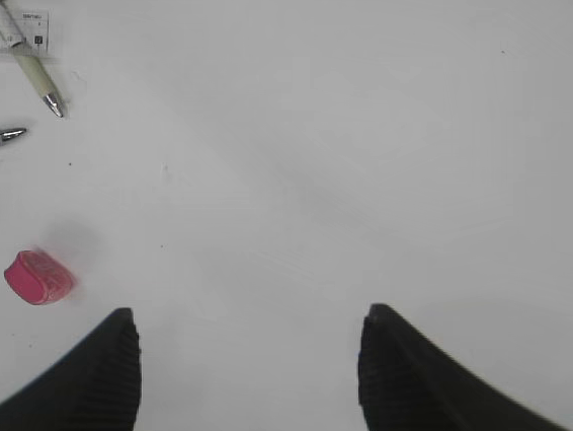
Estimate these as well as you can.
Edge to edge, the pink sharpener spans 1.6in.
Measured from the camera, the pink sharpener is 12.7in away.
